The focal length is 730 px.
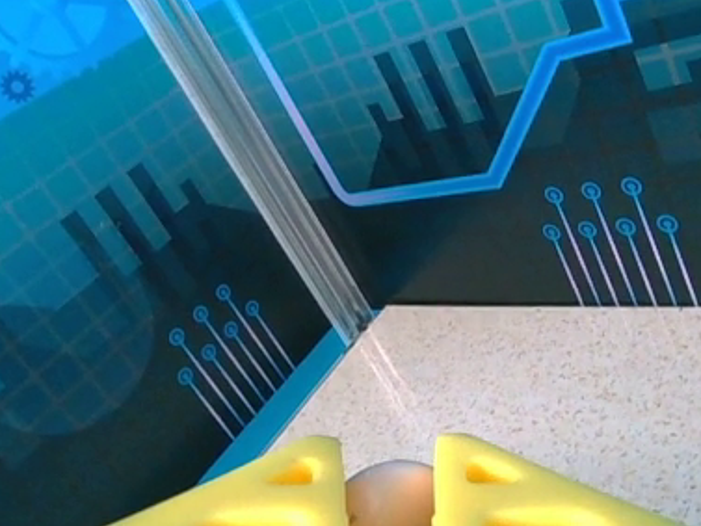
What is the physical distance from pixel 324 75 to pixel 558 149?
0.823 ft

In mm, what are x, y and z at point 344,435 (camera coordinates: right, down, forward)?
(-5, 167, 724)

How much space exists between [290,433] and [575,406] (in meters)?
0.305

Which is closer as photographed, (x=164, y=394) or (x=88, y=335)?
(x=88, y=335)

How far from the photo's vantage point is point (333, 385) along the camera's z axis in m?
0.806

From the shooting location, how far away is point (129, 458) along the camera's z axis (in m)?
0.752

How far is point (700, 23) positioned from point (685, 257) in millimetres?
208

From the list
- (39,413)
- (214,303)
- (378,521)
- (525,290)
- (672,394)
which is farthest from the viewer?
(214,303)

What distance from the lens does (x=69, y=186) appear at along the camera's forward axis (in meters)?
0.715

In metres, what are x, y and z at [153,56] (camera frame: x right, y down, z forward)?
(-0.212, -0.222, 0.776)

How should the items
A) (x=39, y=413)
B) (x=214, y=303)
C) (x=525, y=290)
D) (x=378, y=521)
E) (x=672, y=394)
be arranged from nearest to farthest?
1. (x=378, y=521)
2. (x=672, y=394)
3. (x=39, y=413)
4. (x=525, y=290)
5. (x=214, y=303)

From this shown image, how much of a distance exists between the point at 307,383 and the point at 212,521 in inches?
31.13

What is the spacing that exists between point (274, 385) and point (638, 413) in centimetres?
44.2

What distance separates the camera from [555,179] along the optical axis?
63.3 cm

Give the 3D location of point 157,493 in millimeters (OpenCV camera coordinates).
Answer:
(-199, 237, 778)

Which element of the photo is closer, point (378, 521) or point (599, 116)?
point (378, 521)

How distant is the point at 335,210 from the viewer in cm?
85.2

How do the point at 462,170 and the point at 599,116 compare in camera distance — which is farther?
the point at 462,170

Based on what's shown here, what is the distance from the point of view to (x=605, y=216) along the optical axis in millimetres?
626

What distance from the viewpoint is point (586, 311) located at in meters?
0.695

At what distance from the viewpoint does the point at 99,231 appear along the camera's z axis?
734mm

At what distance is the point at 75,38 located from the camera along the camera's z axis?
719 mm

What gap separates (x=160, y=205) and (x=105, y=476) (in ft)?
0.904
